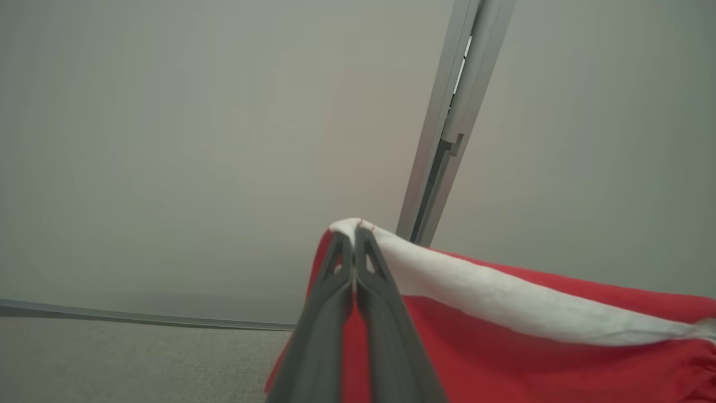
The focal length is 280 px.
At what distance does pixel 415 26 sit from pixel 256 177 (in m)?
0.287

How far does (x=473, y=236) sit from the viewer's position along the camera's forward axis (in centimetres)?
49.8

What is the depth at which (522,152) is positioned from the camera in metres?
0.439

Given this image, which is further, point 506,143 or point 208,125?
point 506,143

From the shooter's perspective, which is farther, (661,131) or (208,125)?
(661,131)

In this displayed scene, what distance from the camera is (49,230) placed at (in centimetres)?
42.0

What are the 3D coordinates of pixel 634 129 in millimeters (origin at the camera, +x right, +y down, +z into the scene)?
(439, -116, 434)

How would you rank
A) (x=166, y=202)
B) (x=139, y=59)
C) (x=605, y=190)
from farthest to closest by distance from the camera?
1. (x=605, y=190)
2. (x=166, y=202)
3. (x=139, y=59)

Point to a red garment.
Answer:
(509, 354)

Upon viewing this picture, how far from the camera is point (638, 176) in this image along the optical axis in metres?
0.469

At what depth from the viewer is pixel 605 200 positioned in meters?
0.484

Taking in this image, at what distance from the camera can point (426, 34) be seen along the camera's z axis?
35.7cm

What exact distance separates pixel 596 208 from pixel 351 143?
1.480 feet

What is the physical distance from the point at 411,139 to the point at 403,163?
1.47 inches

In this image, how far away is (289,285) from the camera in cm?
50.8

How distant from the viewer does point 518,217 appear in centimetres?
48.8

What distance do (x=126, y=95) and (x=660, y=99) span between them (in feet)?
2.488

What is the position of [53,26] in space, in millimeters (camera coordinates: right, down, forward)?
(-347, -201, 309)
